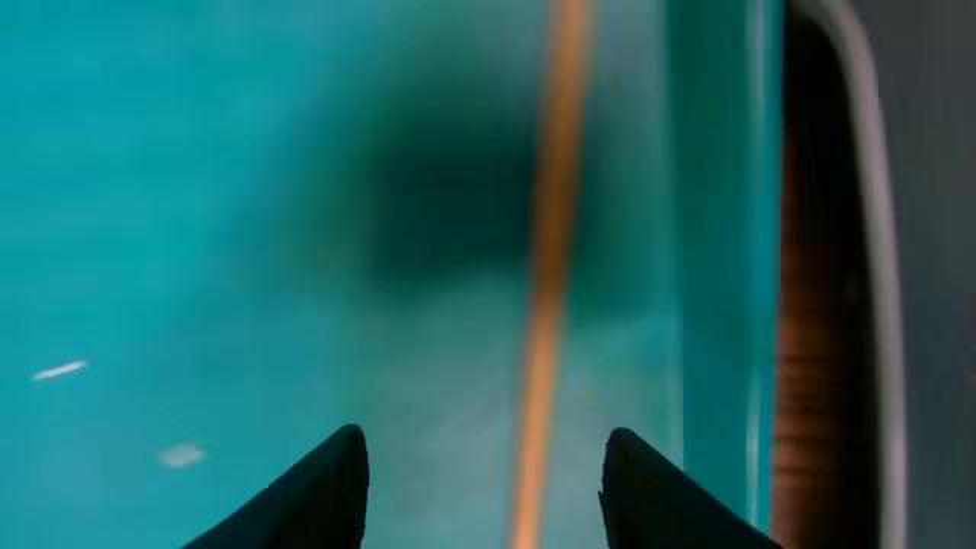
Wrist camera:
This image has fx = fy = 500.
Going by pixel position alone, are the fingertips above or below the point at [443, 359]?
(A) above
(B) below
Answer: (B) below
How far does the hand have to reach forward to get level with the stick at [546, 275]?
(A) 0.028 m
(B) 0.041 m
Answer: (B) 0.041 m
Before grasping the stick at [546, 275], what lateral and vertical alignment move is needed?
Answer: Right by 0.016 m and up by 0.019 m
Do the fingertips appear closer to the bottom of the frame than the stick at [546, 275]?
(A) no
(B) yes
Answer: (B) yes
